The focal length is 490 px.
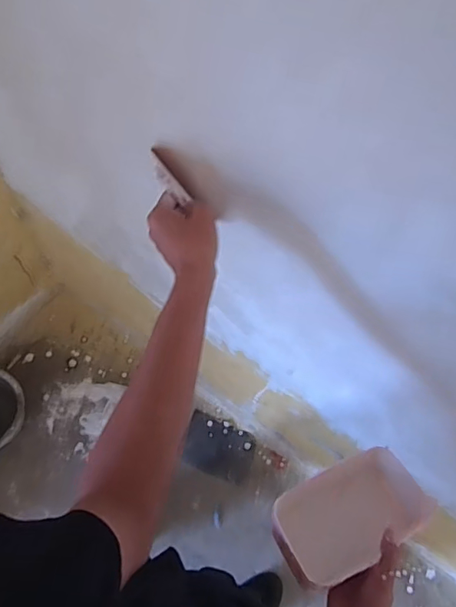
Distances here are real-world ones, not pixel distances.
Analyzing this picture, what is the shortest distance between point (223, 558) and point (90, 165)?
3.845 feet

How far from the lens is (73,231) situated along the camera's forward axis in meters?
1.072

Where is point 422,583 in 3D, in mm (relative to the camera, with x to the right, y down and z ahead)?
(572, 825, 1430)

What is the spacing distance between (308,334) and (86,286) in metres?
1.025

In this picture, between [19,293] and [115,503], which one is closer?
[115,503]

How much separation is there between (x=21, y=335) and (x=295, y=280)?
1154 mm

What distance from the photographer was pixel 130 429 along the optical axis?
1.482ft

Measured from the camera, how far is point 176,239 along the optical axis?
1.699 ft

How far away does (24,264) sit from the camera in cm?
133.7

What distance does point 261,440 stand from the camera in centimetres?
152.6

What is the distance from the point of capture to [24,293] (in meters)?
1.425

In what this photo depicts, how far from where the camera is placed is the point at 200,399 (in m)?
1.526

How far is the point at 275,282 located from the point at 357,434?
0.453m

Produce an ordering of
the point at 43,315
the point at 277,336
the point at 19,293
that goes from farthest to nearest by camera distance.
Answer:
the point at 43,315 → the point at 19,293 → the point at 277,336

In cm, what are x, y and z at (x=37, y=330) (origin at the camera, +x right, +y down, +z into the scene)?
(-61.8, 8.8, 157.5)

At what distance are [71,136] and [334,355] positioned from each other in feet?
1.834

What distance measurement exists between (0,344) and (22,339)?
0.072 metres

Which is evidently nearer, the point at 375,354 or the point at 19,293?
the point at 375,354

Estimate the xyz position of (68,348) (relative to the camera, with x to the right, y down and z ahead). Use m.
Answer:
(-0.523, 0.147, 1.597)

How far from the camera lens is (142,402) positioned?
18.06 inches

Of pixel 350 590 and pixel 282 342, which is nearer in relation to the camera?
pixel 350 590

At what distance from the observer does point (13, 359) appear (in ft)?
5.047

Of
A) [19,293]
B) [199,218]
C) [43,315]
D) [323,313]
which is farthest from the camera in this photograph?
[43,315]
